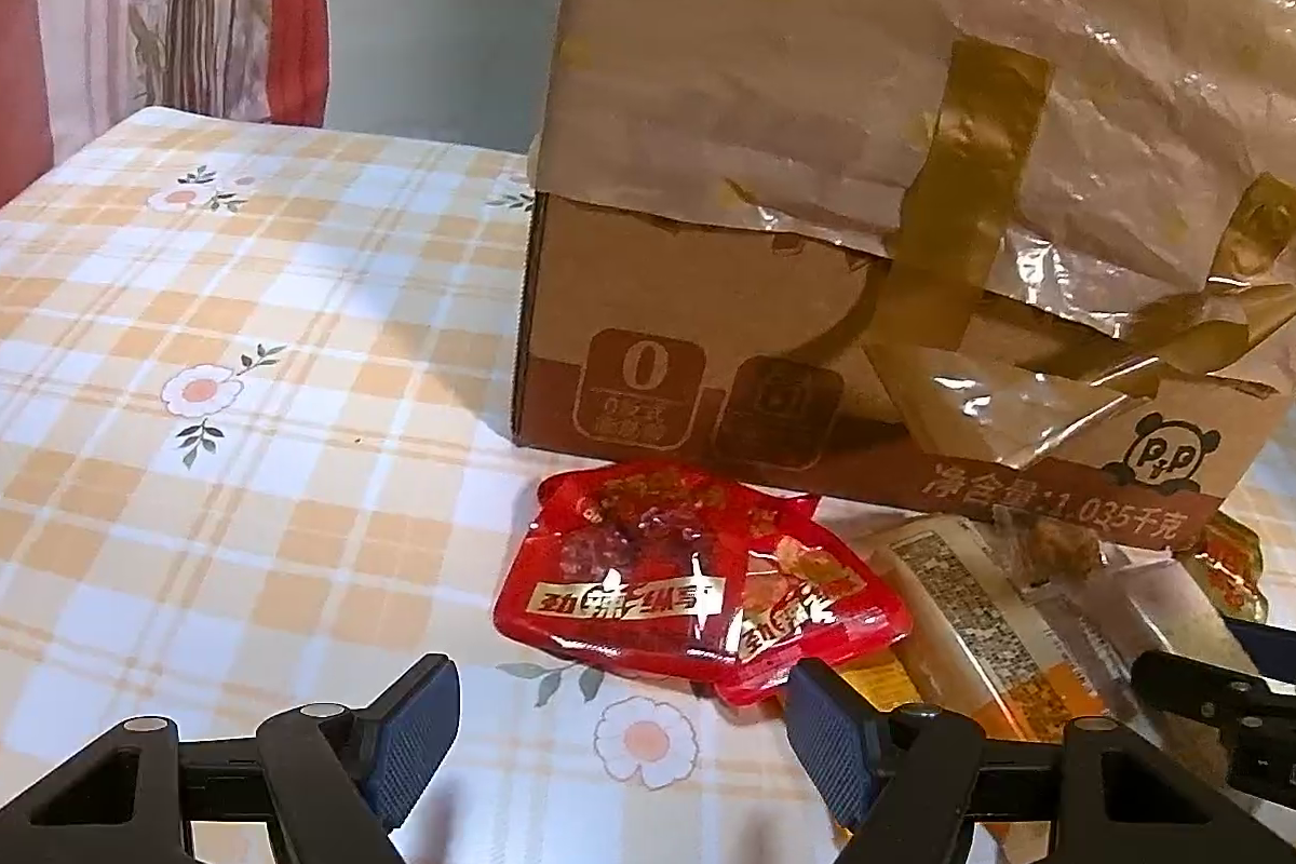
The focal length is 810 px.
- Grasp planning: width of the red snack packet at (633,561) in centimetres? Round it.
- 6 cm
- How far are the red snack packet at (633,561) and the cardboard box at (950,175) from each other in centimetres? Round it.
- 14 cm
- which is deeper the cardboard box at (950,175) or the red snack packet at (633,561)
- the red snack packet
